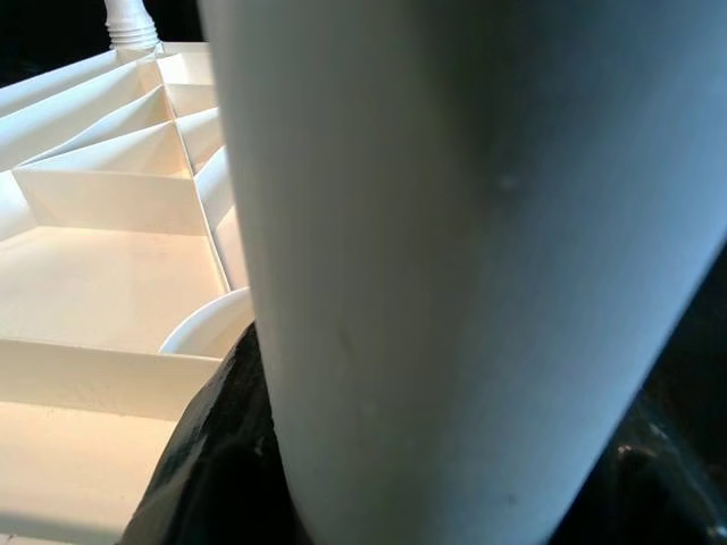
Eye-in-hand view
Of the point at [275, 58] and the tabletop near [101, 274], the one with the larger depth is the tabletop near [101, 274].
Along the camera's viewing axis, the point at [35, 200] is 20 cm out.
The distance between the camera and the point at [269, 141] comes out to 5 cm.
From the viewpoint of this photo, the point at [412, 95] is 4 cm away.
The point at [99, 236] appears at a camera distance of 19 cm.
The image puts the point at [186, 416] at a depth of 7 cm.
